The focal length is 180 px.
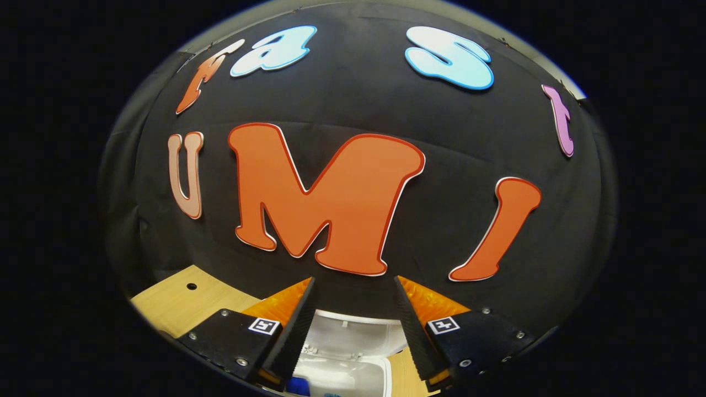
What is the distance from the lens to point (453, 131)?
20.9 centimetres

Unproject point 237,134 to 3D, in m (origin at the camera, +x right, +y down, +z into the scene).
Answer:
(-0.211, -0.141, 0.244)

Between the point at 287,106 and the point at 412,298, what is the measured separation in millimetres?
310

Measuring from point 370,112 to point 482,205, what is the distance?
249 mm

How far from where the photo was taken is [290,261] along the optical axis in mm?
340

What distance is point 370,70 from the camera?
0.622 feet

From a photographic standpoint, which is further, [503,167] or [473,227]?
[473,227]

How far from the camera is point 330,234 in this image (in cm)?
28.8

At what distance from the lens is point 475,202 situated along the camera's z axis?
0.244m

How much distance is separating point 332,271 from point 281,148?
27.9 centimetres

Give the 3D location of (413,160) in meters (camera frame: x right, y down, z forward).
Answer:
(0.083, -0.068, 0.231)

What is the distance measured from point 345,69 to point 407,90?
0.327ft

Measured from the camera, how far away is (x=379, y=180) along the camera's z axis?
0.247 metres

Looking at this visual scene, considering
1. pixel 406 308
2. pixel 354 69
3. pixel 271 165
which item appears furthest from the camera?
pixel 271 165

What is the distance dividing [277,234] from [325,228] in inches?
3.99

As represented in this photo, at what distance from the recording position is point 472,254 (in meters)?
0.282

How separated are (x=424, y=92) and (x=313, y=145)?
7.46 inches

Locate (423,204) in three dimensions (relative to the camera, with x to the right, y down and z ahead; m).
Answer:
(0.108, 0.003, 0.258)

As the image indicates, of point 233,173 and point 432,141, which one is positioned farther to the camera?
point 233,173

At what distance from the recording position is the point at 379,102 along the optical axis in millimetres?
209

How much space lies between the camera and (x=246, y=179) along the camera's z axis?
10.84 inches

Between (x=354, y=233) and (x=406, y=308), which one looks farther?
(x=354, y=233)

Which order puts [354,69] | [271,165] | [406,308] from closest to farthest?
[406,308] < [354,69] < [271,165]
